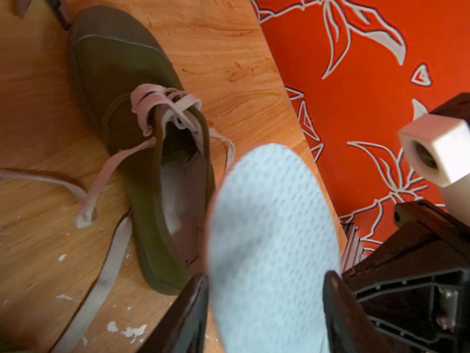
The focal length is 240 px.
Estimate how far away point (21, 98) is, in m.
0.188
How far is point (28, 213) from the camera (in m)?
0.174
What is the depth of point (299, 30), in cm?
57.7
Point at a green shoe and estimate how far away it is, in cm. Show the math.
Position in the image: (118, 58)
Edges: (140, 23), (153, 288)
Apparent size = √((153 − 140)² + (288 − 23)²) = 265 px
Physical size ≈ 23.8 cm
Distance = focal length × physical size ÷ apparent size = 240 × 23.8 ÷ 265 = 21.6 cm
